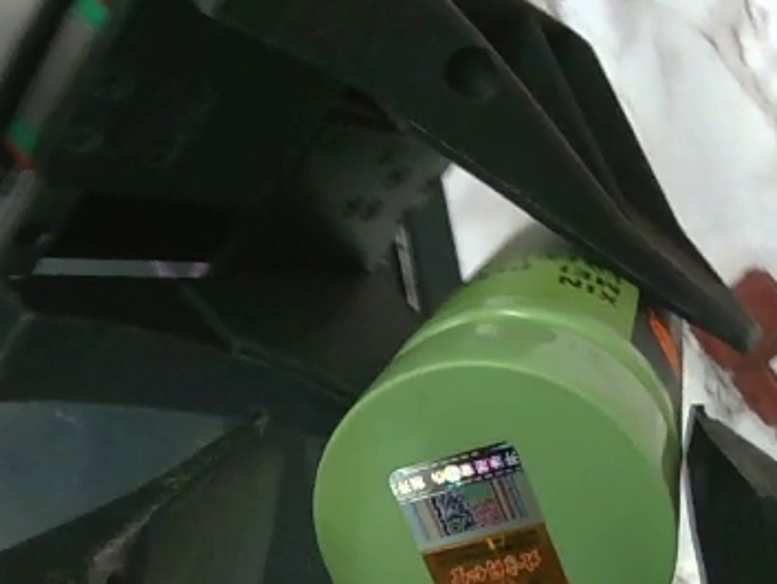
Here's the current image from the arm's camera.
Taken left-right from the claw, the green pill bottle is located 4 millimeters right.
